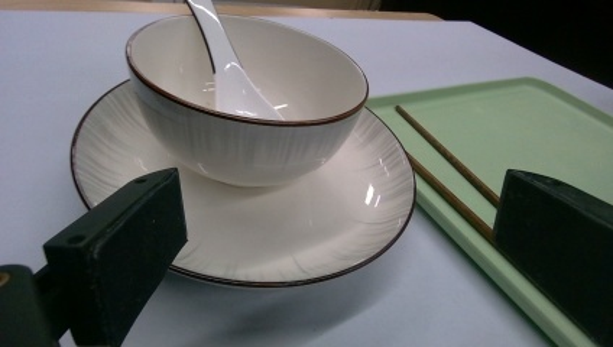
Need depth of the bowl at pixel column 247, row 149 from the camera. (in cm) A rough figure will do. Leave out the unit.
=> 12
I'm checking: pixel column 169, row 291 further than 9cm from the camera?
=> Yep.
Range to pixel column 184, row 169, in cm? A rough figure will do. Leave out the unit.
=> 18
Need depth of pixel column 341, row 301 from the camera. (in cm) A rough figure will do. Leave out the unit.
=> 15
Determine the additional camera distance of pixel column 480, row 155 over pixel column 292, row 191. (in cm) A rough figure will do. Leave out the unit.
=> 9
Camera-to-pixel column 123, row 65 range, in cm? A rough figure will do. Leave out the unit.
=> 26
